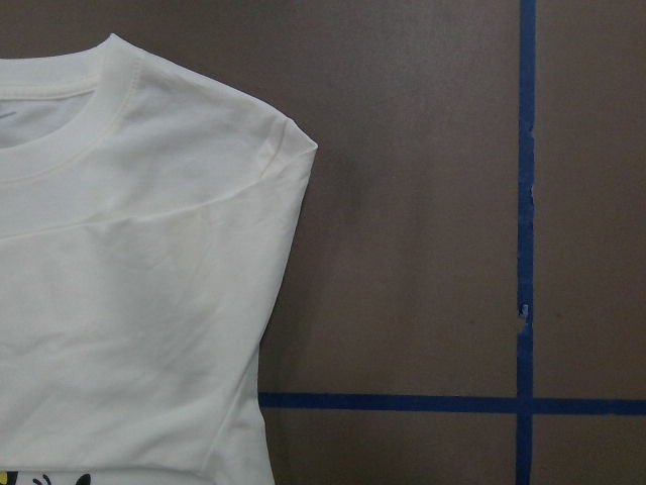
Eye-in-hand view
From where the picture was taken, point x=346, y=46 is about 12.1 in away.
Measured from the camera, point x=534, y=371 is 11.6 in away.
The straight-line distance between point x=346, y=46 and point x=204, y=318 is 7.9 in.
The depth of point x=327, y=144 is 12.0 in.
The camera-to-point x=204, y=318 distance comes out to 11.8 in.
